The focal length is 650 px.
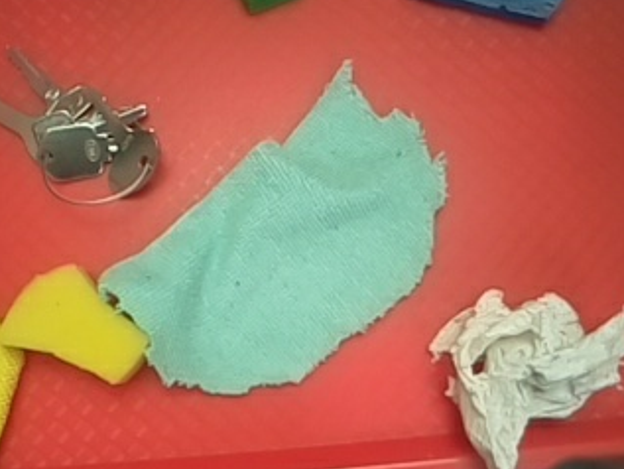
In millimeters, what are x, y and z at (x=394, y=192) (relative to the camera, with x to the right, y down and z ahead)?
(37, -19, 297)

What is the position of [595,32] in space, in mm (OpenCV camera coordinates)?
(136, -97, 323)

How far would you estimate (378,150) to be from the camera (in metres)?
0.30

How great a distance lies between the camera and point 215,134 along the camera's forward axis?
304 mm

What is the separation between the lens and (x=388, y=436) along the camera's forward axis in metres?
0.28

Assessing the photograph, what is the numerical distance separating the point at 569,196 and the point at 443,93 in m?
0.07

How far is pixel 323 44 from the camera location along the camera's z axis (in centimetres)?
31.4

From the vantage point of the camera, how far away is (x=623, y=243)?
303 millimetres

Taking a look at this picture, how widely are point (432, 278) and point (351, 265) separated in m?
0.04

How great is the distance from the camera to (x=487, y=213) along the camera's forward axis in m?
0.30

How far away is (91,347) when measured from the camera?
27.3 cm

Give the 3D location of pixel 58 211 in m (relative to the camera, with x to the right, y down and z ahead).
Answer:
(-0.115, -0.011, 0.293)

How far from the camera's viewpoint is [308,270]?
28.7cm

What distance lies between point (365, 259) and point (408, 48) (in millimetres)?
103

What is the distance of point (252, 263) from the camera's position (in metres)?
0.29

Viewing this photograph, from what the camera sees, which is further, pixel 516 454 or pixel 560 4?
pixel 560 4

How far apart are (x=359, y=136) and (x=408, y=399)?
12.0 centimetres

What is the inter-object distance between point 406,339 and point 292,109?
117 millimetres

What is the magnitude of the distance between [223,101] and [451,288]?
135mm
